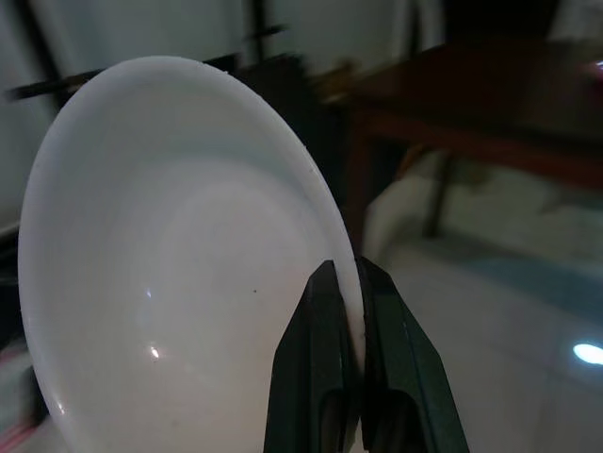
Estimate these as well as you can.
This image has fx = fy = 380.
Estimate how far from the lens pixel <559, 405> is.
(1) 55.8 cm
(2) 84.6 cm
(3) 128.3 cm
2
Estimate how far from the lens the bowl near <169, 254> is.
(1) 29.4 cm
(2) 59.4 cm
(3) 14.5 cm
3
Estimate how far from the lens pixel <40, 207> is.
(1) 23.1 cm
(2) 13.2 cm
2
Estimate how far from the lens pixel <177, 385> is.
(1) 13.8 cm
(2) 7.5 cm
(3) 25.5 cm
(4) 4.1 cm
1
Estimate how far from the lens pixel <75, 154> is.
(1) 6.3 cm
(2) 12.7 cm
2
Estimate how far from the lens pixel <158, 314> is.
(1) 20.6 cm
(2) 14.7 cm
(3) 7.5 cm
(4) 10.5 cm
2
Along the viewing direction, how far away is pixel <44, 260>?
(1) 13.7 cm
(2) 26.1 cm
1
